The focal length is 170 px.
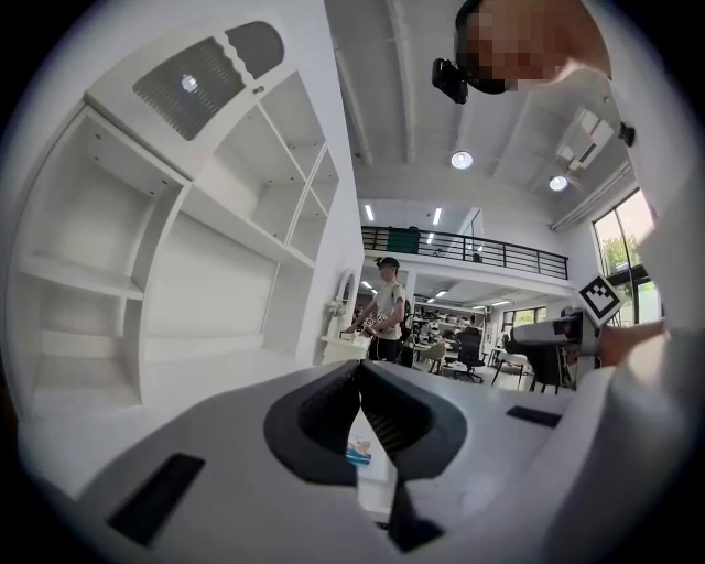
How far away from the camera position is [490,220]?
4459 mm

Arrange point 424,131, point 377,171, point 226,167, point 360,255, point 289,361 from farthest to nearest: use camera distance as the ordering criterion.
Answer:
point 377,171, point 424,131, point 360,255, point 289,361, point 226,167

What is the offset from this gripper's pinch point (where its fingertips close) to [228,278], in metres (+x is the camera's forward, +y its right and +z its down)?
(0.523, -0.572, -0.058)

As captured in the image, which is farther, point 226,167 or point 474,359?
point 474,359

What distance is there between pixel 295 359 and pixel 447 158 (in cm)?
661.9

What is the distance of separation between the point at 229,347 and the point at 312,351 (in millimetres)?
959

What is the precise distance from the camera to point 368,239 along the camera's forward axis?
502.6cm

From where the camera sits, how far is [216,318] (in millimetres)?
586

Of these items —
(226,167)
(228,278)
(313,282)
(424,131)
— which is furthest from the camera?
(424,131)

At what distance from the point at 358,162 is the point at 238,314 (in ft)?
20.55

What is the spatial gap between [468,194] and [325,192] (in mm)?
5784

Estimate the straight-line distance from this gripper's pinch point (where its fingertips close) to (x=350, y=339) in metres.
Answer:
1.64

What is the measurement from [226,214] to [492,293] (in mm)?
6895

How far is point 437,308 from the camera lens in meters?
4.37

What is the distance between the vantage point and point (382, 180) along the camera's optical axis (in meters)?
5.19

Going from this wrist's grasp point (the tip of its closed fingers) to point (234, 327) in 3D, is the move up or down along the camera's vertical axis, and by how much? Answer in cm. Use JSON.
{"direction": "down", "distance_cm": 18.3}

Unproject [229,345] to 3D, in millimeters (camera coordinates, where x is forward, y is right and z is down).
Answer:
(627, -579, 305)

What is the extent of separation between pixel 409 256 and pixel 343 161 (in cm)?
319.7

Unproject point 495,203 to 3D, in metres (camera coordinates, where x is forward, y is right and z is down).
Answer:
(4.349, 4.692, -2.564)

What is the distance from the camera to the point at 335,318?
1641mm

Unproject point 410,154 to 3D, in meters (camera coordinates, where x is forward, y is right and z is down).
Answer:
(4.521, 1.764, -4.044)

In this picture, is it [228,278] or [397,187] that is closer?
[228,278]

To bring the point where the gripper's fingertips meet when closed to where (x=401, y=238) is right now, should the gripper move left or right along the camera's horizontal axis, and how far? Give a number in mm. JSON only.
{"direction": "right", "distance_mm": 1339}

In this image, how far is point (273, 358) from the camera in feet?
2.41

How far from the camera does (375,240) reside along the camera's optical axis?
4.89 meters

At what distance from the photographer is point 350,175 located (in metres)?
1.80

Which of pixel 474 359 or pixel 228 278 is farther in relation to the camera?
pixel 474 359
